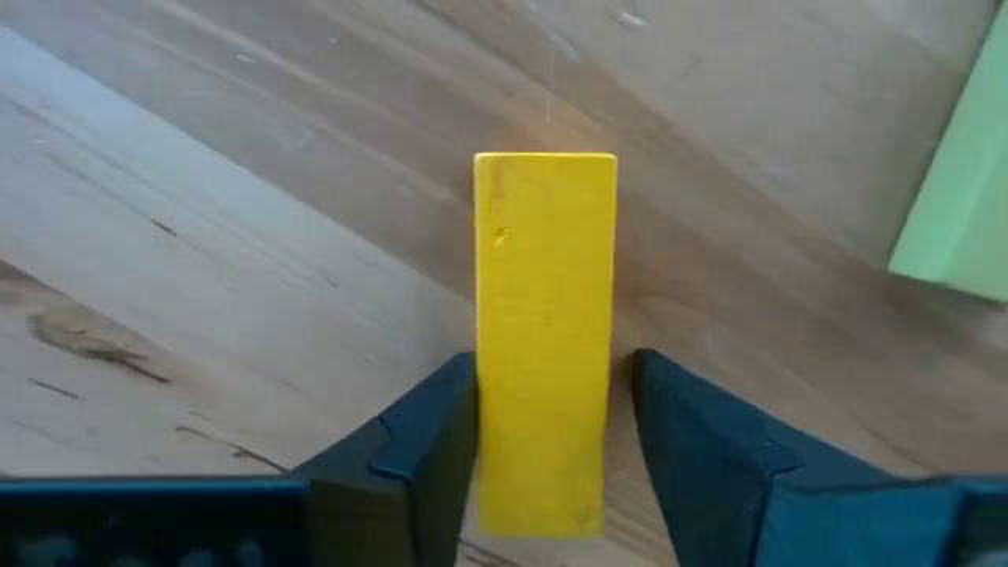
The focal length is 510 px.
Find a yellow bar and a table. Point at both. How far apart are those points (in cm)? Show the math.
Yellow bar: pixel (544, 340), depth ~ 9.2 cm
Table: pixel (189, 270), depth ~ 10.7 cm
Offset across the image ~ 7.5 cm
Depth offset = 10.7 - 9.2 = 1.5 cm
Straight-line distance = sqrt(offset across the image**2 + depth offset**2) = sqrt(7.5**2 + 1.5**2) = 7.6 cm
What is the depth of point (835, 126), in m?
0.098
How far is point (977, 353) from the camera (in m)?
0.106
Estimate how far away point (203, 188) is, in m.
0.103
